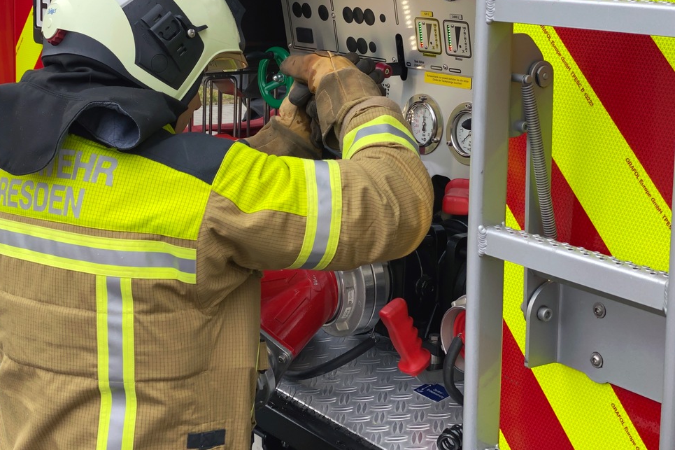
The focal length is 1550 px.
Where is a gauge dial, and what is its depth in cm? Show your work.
Pixel: (460, 133)
Opposite edges: (460, 103), (460, 162)
Size in the image = 162 − 103 = 59 px
Actual size ≈ 10.3 cm
Distance = focal length × actual size ÷ size in the image = 1550 × 10.3 ÷ 59 = 270.6 cm
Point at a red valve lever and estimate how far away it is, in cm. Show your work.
Pixel: (405, 337)
Opposite edges: (389, 301), (418, 372)
Size in the image = √((418 − 389)² + (372 − 301)²) = 77 px
Actual size ≈ 13.2 cm
Distance = focal length × actual size ÷ size in the image = 1550 × 13.2 ÷ 77 = 265.7 cm
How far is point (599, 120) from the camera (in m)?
1.933
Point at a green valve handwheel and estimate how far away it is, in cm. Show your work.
Pixel: (273, 76)
Opposite edges: (269, 106), (276, 47)
Size in the image = √((276 − 269)² + (106 − 47)²) = 59 px
Actual size ≈ 11.7 cm
Distance = focal length × actual size ÷ size in the image = 1550 × 11.7 ÷ 59 = 307.4 cm
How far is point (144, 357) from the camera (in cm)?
220.1
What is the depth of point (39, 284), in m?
2.231
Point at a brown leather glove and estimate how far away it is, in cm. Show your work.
Pixel: (336, 91)
Opposite edges: (314, 142), (348, 53)
Size in the image = √((348 − 314)² + (142 − 53)²) = 95 px
Actual size ≈ 15.4 cm
Distance = focal length × actual size ÷ size in the image = 1550 × 15.4 ÷ 95 = 251.3 cm
